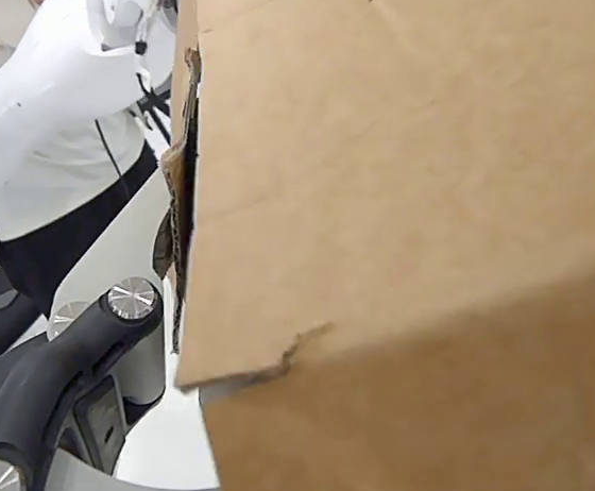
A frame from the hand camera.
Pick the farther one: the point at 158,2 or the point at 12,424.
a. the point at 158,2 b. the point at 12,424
a. the point at 158,2
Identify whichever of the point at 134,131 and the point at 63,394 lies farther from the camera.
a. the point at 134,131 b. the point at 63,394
a. the point at 134,131
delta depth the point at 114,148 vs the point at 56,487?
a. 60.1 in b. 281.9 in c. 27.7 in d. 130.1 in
c. 27.7 in
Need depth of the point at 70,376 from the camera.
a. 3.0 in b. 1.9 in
a. 3.0 in
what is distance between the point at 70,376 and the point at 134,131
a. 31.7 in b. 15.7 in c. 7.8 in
a. 31.7 in
